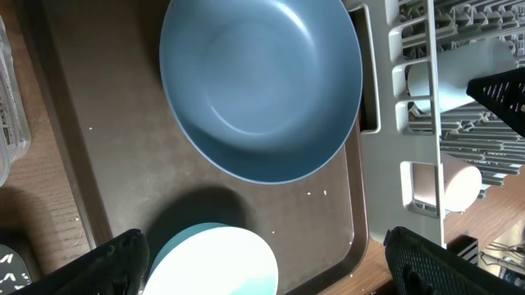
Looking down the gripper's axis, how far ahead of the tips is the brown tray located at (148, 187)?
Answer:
roughly 124 mm
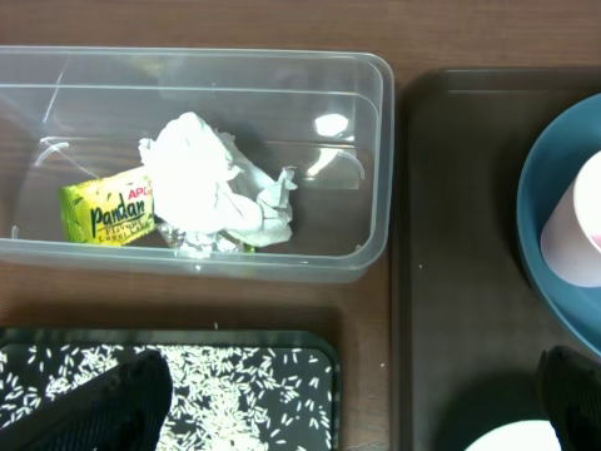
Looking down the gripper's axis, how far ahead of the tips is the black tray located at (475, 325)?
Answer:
roughly 152 mm
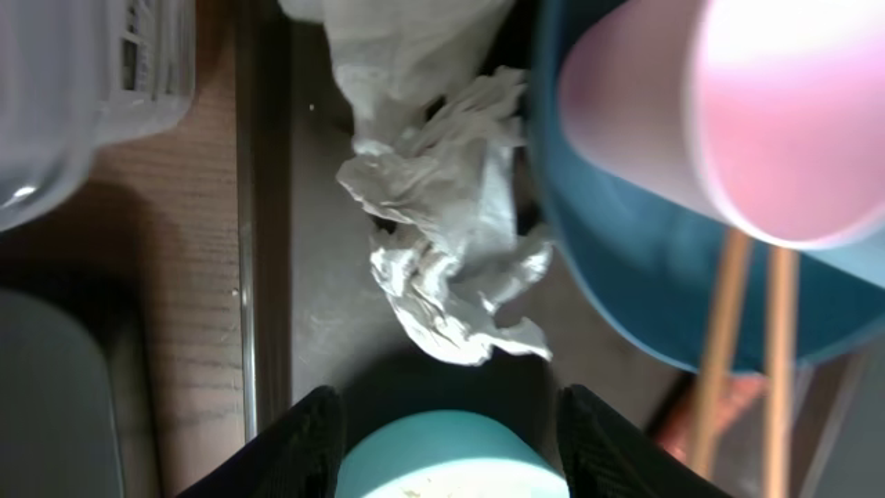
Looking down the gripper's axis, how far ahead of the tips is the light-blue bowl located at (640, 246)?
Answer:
roughly 105 mm
